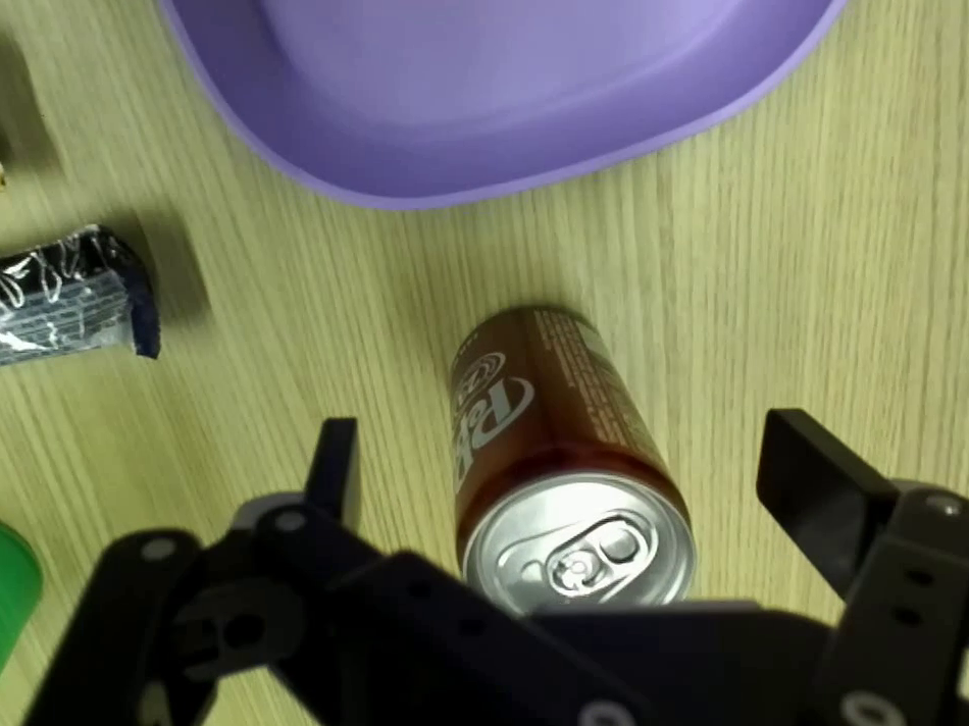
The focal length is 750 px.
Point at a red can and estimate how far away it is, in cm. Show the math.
Pixel: (570, 506)
Edges: (455, 465), (656, 450)
Size in pixels = sqrt((656 - 455)^2 + (465 - 450)^2) = 202 px
True size ≈ 5.3 cm
Depth = focal length * true size / size in pixels = 750 * 5.3 / 202 = 19.7 cm
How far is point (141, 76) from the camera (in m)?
0.23
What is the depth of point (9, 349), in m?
0.25
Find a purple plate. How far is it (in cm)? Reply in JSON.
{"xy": [416, 103], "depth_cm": 23.2}
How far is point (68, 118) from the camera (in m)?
0.24
